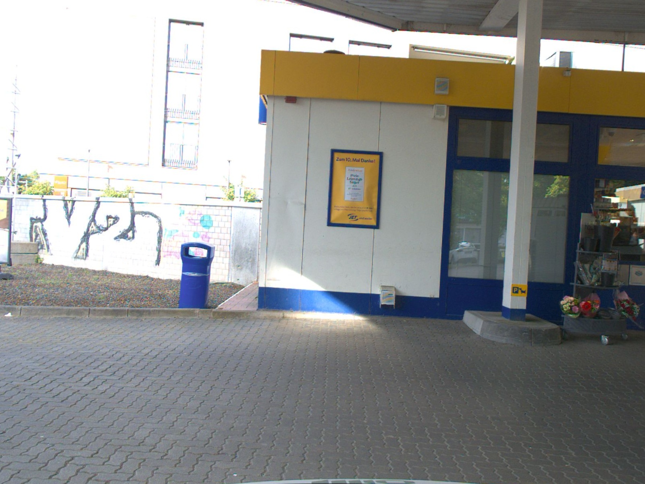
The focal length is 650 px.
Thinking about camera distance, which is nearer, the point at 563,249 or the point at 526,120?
the point at 526,120

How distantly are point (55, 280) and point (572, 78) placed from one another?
1024 cm

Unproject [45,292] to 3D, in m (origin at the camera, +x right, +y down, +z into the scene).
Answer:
(-4.62, 0.80, 10.90)

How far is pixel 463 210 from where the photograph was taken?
9.31 meters

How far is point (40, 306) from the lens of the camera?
9693 mm

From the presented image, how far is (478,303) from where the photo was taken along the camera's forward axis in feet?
30.5

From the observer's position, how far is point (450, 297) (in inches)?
366

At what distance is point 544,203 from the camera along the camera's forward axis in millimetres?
9311

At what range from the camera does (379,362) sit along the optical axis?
682cm

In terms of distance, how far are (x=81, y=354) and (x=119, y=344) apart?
65 cm

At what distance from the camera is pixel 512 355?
23.5ft

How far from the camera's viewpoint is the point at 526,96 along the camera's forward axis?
8300mm

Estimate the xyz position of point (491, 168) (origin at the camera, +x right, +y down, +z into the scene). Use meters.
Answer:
(2.41, -1.00, 9.26)

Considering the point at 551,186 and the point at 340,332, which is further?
the point at 551,186

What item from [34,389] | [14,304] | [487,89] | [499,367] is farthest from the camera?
[14,304]

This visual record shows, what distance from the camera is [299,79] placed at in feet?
29.9

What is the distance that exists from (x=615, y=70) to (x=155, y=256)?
423 inches

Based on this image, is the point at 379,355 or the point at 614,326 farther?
the point at 614,326

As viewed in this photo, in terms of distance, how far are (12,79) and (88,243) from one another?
15.7 feet

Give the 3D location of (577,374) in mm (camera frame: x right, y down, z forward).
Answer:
(2580, 1275, 6563)

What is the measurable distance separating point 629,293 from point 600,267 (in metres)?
0.53

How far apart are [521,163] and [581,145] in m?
1.53

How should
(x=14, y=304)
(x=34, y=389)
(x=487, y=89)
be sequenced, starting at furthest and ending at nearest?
(x=14, y=304)
(x=487, y=89)
(x=34, y=389)
